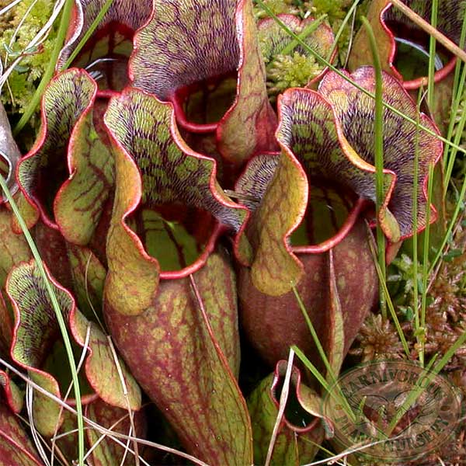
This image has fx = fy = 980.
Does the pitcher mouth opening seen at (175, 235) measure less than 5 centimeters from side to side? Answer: yes
